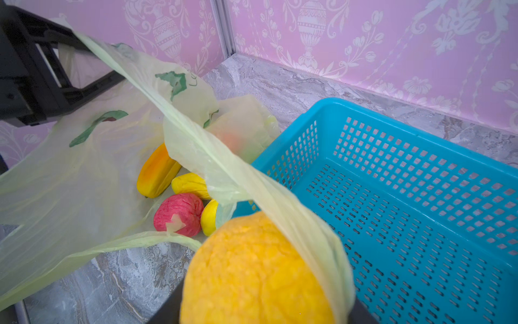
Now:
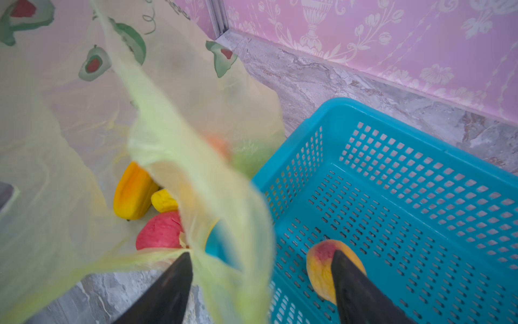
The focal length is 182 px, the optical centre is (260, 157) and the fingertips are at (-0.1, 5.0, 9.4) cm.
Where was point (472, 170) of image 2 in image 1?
[451, 154]
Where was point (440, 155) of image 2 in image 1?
[423, 143]
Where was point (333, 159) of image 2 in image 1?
[328, 154]
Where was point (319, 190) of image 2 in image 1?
[315, 181]
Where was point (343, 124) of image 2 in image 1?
[335, 120]
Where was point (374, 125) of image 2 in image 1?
[359, 119]
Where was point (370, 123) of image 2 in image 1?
[356, 117]
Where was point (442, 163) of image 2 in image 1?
[426, 151]
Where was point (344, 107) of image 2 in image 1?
[334, 105]
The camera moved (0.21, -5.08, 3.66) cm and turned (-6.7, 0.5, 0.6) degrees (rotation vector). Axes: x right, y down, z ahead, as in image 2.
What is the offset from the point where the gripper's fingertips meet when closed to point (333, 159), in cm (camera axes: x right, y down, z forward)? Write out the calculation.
Same point in image 1: (328, 154)
Lens distortion: small
Without the rotation = (328, 154) rotated by (6.7, -0.5, -0.6) degrees = (327, 132)
Disparity in y = 132 - 159 = -27 px
Pixels from centre = 132 - 157 = -25 px
Depth = (focal length * move down - pixels from centre * move ahead) / disparity = (182 * (-5.08) - (-25) * 3.66) / (-27) = (-924.56 - (-91.5)) / (-27) = -833.06 / (-27) = 30.9 cm
Right of the camera = (x - centre x) * depth / focal length = (333 - 260) * 30.9 / 182 = 12.4 cm
Down from the camera = (y - centre y) * depth / focal length = (159 - 157) * 30.9 / 182 = 0.3 cm
Offset = (right, down, depth) - fingertips = (12.4, 0.3, 30.9) - (-0.1, 5.0, 9.4) = (12.5, -4.7, 21.5) cm
Between the fingers? no
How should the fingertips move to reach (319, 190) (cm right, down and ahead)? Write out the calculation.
Same point in image 1: (315, 181)
Lens distortion: small
Without the rotation = (315, 181) rotated by (6.7, -0.5, -0.6) degrees = (313, 159)
Disparity in y = 159 - 190 = -31 px
Pixels from centre = 159 - 157 = 2 px
Depth = (focal length * move down - pixels from centre * move ahead) / disparity = (182 * (-5.08) - 2 * 3.66) / (-31) = (-924.56 - 7.32) / (-31) = -931.88 / (-31) = 30.1 cm
Right of the camera: about 9.7 cm
Down from the camera: about 5.1 cm
Offset = (right, down, depth) - fingertips = (9.7, 5.1, 30.1) - (-0.1, 5.0, 9.4) = (9.8, 0.1, 20.7) cm
Between the fingers? no
